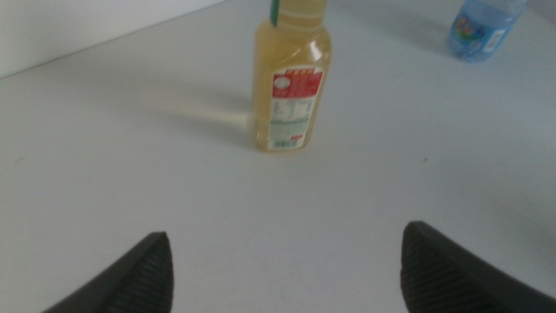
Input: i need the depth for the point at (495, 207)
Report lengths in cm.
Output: 39.2
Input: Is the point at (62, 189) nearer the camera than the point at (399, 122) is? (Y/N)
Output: Y.
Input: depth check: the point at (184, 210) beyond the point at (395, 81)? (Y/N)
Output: N.
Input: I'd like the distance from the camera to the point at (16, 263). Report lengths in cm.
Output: 32.2
